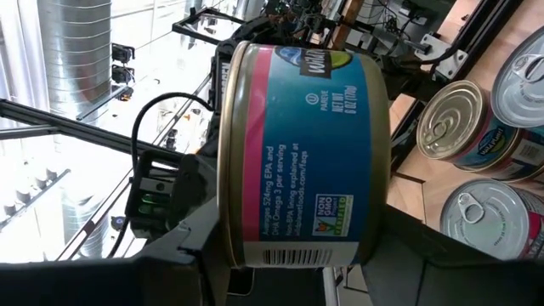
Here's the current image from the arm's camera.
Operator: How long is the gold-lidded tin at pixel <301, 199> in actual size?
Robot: 2.7 inches
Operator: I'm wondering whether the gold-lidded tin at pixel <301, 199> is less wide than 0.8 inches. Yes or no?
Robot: no
